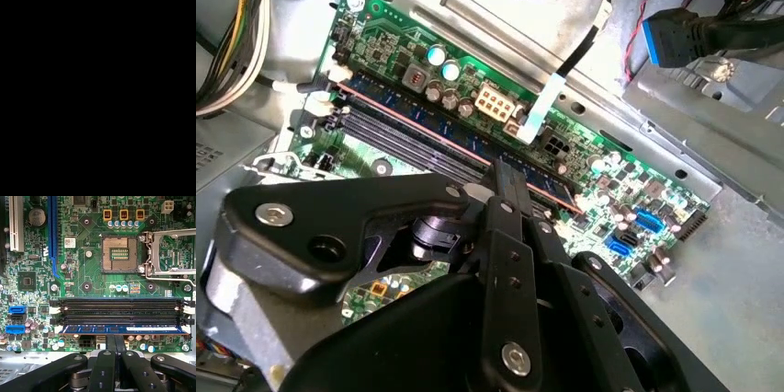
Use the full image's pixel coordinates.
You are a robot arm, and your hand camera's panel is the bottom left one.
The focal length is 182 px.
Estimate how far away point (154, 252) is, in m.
0.20
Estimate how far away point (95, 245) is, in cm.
21.0
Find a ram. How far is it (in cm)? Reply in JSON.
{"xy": [146, 329], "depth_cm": 19.4}
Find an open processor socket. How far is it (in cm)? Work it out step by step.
Pixel: (120, 254)
Endpoints: (102, 254), (137, 254)
Apparent size = 137 − 102 = 35 px
Actual size ≈ 4.0 cm
Depth = focal length × actual size / apparent size = 182 × 4.0 / 35 = 20.8 cm
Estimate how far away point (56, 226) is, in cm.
20.6
